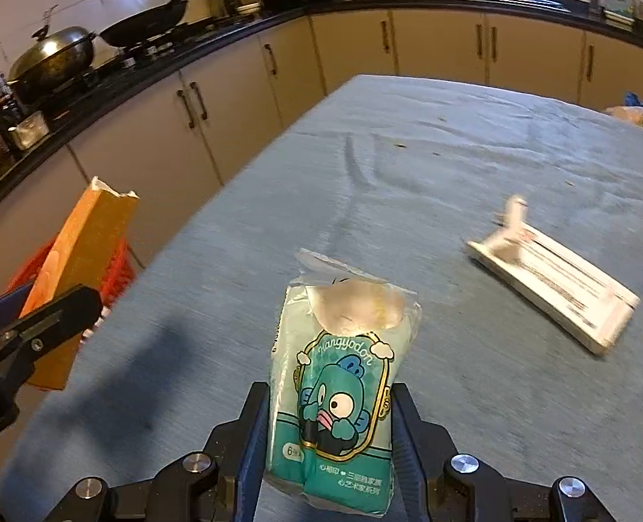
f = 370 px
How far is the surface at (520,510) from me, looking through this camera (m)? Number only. 0.058
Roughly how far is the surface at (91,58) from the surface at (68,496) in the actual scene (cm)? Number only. 119.5
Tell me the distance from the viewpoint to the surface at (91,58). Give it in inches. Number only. 32.2
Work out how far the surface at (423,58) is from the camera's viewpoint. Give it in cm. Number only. 126.2
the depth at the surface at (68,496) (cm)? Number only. 5.4
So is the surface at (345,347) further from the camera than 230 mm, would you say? no
